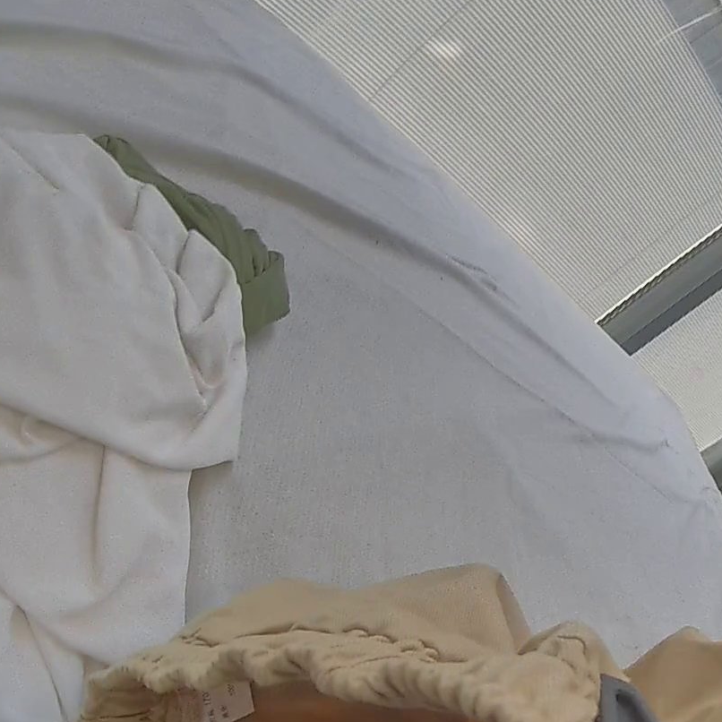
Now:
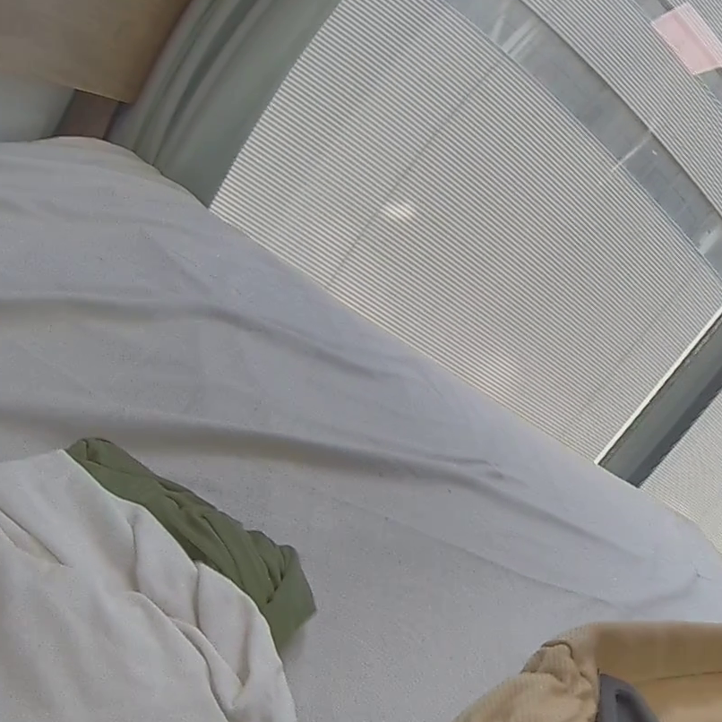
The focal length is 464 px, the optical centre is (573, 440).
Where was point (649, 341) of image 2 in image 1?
[673, 214]
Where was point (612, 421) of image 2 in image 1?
[617, 289]
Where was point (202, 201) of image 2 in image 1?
out of view
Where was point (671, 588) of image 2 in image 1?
[637, 441]
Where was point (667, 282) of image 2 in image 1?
[705, 159]
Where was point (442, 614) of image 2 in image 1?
[408, 366]
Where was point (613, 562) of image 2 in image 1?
[585, 397]
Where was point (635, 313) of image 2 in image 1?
[665, 182]
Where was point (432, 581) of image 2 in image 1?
[405, 339]
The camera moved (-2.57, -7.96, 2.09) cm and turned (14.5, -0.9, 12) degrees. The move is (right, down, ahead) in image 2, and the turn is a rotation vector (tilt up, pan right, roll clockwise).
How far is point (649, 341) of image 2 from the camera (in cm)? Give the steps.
In image 1: (673, 214)
Lens distortion: too large to triangulate
Estimated depth: about 141.6 cm
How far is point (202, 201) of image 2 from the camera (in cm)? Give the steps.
In image 1: out of view, so can't triangulate
Estimated depth: about 72.2 cm
